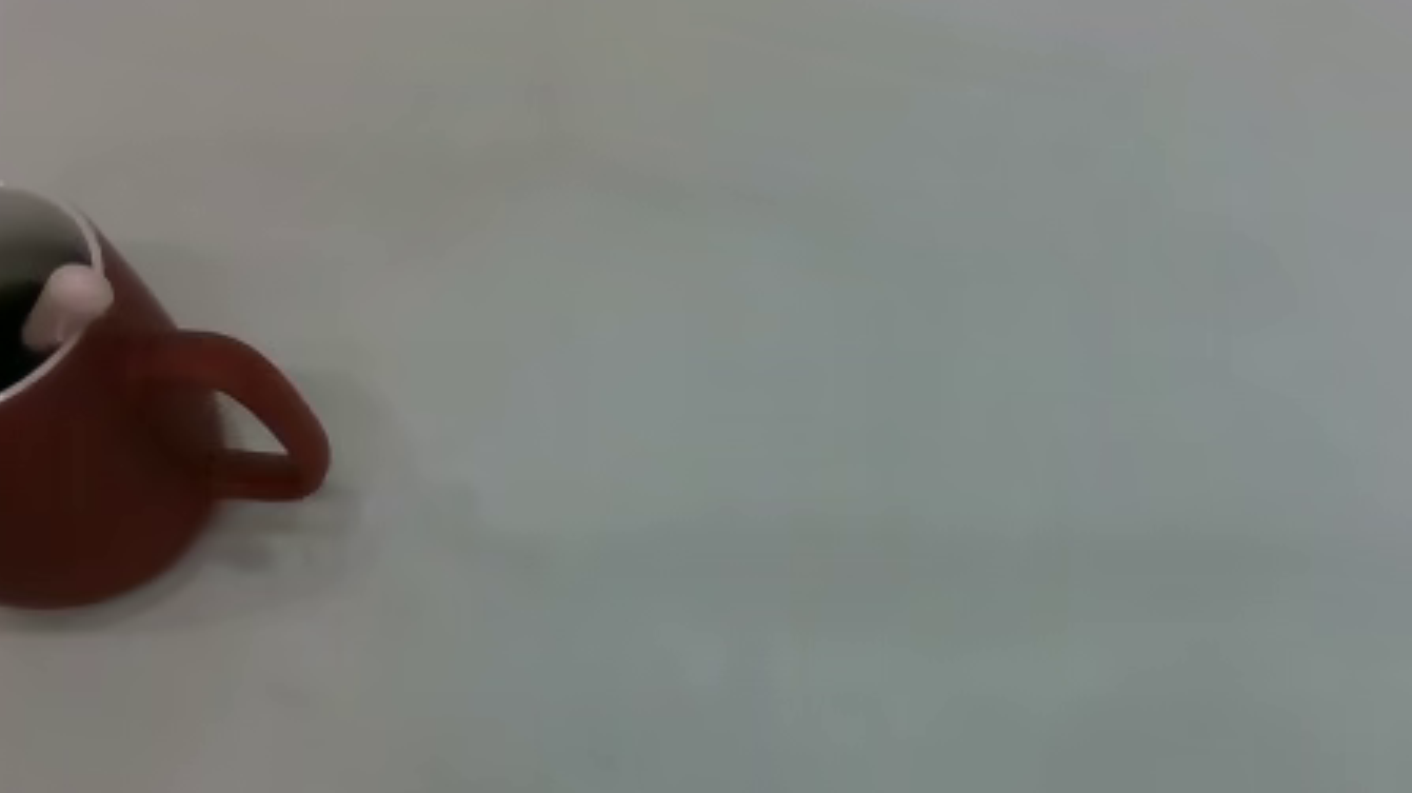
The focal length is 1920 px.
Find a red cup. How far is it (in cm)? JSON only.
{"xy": [42, 443], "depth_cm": 50.2}
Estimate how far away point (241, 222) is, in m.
0.619
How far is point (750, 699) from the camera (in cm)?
53.4
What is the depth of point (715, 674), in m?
0.538
